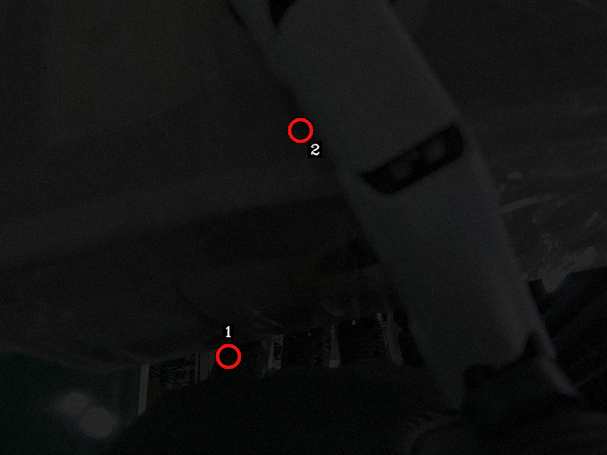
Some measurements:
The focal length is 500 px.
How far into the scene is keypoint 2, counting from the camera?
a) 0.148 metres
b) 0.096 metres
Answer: b
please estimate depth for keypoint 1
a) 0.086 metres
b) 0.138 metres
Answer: b
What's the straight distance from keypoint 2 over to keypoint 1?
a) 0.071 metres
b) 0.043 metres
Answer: a
